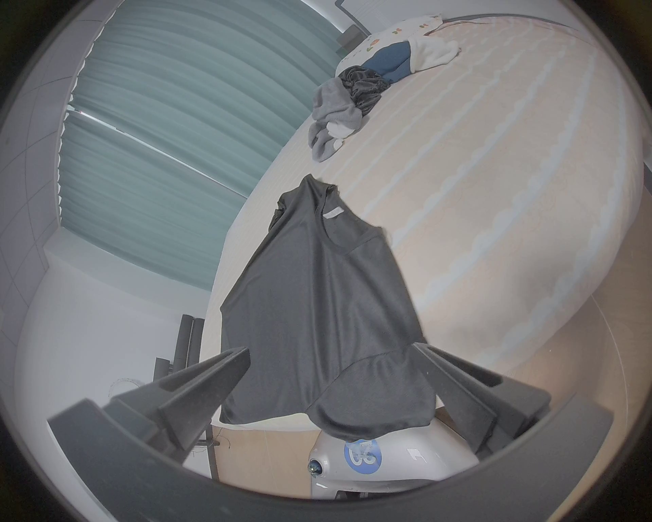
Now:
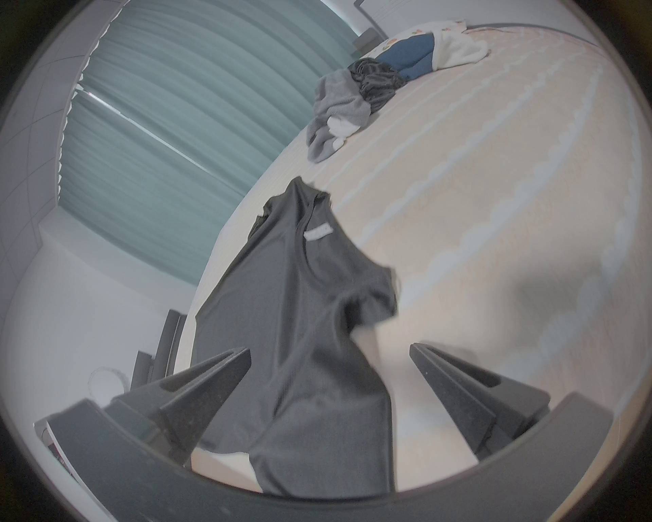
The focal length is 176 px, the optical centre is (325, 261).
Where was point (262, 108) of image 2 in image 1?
[256, 112]
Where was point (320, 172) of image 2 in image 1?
[325, 169]
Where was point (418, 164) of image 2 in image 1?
[399, 159]
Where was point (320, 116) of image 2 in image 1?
[319, 121]
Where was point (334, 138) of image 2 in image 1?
[333, 139]
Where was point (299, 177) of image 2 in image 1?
[310, 175]
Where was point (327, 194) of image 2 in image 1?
[335, 186]
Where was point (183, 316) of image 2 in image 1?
[198, 319]
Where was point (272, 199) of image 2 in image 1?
[284, 195]
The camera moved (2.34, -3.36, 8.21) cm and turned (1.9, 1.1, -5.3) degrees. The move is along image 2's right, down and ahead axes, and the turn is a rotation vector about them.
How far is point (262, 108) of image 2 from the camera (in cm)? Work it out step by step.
Match in image 1: (256, 112)
Lens distortion: too large to triangulate
Depth ~ 107.3 cm
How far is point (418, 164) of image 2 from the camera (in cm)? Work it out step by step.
Match in image 1: (399, 159)
Lens distortion: too large to triangulate
Depth ~ 15.8 cm
